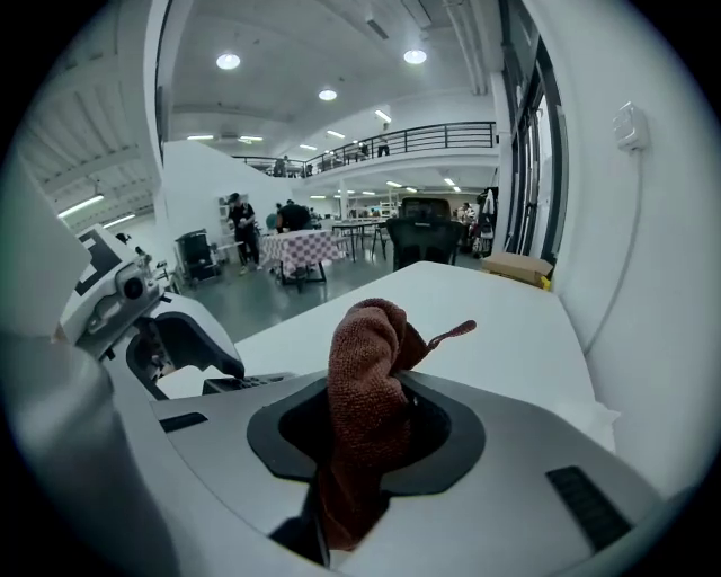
How much extra depth does pixel [220, 383] have over the brown cloth seen at [366, 366]? I need it in feet. Tell me briefly. -> That's about 0.1 feet.
Are the camera and pixel [426, 238] separated by more than 2 feet? (Y/N) -> Y
Which is closer to the camera if you compare pixel [389, 178] and pixel [401, 263]? Tell me briefly. -> Pixel [401, 263] is nearer.
Which lies at the greater depth: pixel [490, 225] or pixel [516, 314]? Tell me briefly. -> Looks like pixel [490, 225].
what is distance of pixel [514, 200] to the camera
I need it in feet. Tell me briefly. -> It's about 8.5 feet away.
Measure pixel [516, 314] to pixel [426, 238], straight line. I need it in feet. Tell me briefly. -> roughly 2.9 feet
dist pixel [490, 225] to the brown cloth seen at [366, 366]? I need it in feet. Tell me briefly. -> Straight line: 14.1 feet.
